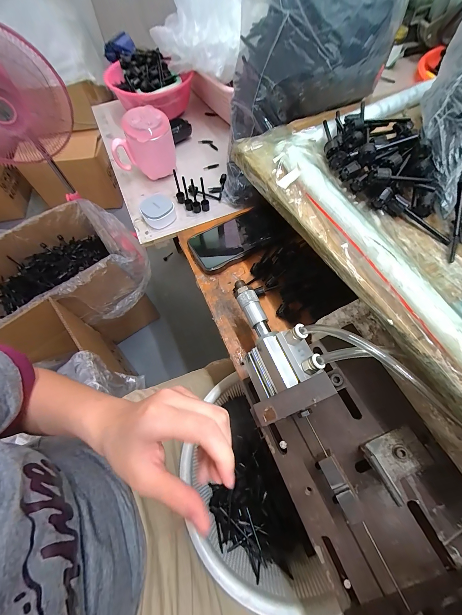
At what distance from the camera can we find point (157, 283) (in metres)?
1.258

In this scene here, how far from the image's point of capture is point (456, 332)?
17.0cm

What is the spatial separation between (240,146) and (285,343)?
0.789 ft

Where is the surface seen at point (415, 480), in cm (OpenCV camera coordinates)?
(16.6, 15.6, 22.4)

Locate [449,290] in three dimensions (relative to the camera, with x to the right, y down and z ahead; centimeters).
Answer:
(18.0, -1.4, 20.4)

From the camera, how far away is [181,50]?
492mm

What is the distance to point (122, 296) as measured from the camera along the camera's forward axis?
855 mm

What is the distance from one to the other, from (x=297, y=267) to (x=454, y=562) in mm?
327

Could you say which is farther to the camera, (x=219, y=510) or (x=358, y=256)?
(x=219, y=510)

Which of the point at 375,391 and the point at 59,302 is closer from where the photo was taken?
the point at 375,391

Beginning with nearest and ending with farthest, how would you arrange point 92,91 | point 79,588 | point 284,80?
point 79,588 < point 284,80 < point 92,91

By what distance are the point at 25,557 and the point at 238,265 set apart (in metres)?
0.369

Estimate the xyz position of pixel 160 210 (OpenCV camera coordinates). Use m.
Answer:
(-0.122, -0.167, 0.428)

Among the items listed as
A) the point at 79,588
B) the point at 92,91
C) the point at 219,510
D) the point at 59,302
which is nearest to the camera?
the point at 79,588

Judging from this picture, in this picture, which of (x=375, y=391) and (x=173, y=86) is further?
(x=173, y=86)

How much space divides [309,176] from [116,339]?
1.029m

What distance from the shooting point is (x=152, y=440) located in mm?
177

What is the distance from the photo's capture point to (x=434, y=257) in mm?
219

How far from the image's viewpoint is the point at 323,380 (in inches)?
8.25

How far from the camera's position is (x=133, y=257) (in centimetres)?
79.2

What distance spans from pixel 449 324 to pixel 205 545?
46.2 centimetres

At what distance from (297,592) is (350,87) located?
0.715 meters

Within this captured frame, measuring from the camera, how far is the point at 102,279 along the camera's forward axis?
2.468 feet
